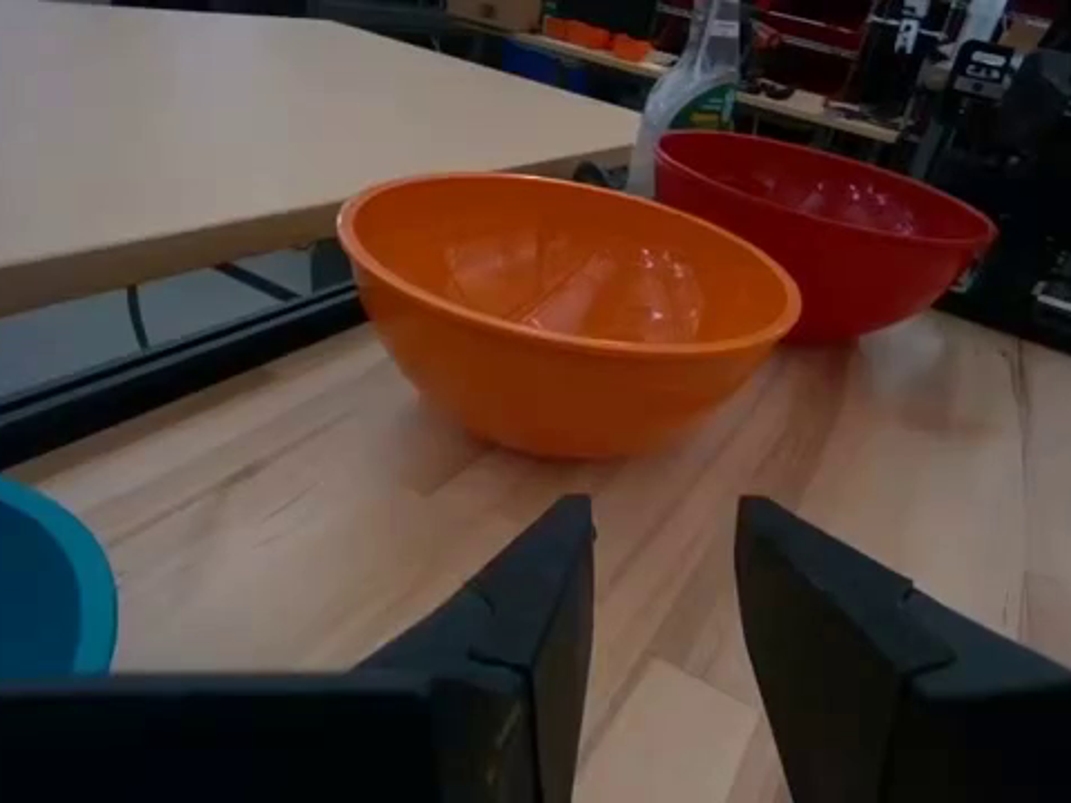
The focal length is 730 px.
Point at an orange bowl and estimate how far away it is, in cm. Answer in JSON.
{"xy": [576, 311], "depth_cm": 42.4}
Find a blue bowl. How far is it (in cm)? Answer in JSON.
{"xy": [7, 594], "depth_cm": 18.9}
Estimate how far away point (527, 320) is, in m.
0.415
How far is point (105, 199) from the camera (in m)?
0.428
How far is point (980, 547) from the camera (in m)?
0.368
